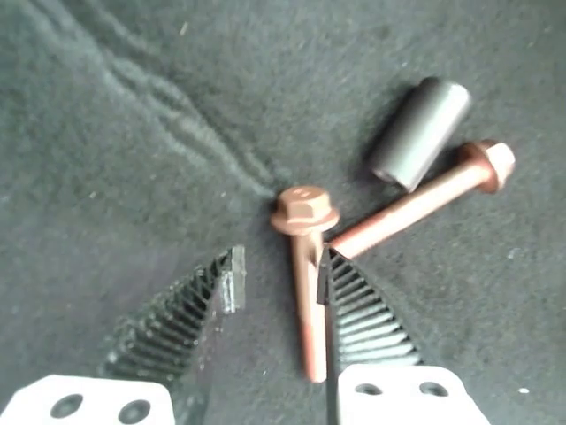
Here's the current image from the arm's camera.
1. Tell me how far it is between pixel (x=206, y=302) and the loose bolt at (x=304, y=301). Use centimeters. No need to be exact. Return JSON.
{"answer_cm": 4}
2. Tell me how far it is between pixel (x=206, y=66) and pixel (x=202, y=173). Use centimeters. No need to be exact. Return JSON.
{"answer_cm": 3}
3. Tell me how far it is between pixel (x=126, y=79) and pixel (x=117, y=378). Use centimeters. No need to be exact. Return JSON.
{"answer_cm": 8}
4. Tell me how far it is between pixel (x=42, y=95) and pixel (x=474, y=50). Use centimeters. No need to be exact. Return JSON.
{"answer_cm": 14}
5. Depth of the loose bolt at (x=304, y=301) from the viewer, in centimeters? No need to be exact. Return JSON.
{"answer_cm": 14}
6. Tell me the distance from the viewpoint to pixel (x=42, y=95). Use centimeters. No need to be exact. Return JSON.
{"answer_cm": 11}
